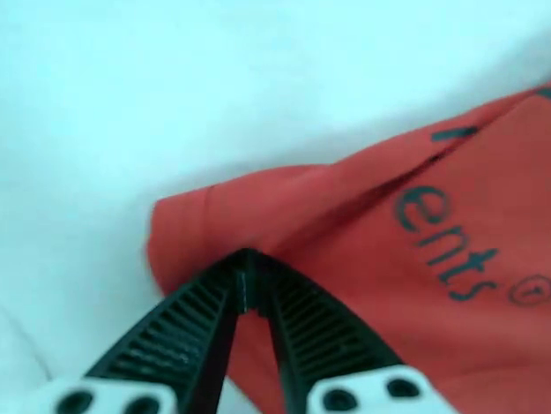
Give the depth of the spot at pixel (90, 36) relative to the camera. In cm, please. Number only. 11.1
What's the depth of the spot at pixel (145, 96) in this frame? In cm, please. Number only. 11.6
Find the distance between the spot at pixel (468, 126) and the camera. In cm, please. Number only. 11.9
